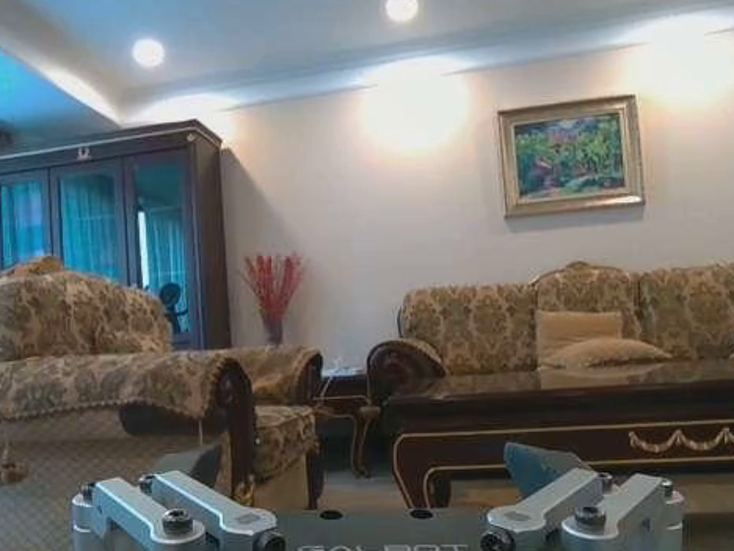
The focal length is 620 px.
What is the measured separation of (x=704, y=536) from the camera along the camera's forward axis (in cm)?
190.3

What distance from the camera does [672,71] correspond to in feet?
12.368

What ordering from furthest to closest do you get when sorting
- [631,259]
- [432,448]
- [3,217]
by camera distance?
[3,217] > [631,259] > [432,448]

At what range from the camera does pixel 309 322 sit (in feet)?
12.871

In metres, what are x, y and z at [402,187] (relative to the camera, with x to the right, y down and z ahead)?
(0.216, -0.546, 3.942)

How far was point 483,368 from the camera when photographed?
3.370 metres

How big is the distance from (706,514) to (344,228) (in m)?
2.524

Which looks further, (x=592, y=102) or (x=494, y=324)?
(x=592, y=102)

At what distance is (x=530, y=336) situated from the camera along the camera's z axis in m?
3.407

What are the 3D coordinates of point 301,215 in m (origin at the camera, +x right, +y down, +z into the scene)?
(-0.425, -0.382, 4.020)

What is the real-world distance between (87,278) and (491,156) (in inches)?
101.93

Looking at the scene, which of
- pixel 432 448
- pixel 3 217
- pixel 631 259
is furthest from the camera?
pixel 3 217

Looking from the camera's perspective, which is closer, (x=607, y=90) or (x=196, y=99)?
(x=607, y=90)

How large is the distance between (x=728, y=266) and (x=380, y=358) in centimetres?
192.9

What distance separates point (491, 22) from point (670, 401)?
2.937m

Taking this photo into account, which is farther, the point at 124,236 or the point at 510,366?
the point at 124,236

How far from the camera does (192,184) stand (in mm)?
3720

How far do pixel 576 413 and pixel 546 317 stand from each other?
1.833m

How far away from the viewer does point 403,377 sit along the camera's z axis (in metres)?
2.903

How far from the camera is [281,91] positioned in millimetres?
4127

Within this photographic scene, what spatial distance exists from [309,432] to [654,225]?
2.567m

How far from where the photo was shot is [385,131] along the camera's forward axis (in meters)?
3.997

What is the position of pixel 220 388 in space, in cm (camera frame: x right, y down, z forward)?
(-37.8, 29.1, 155.8)
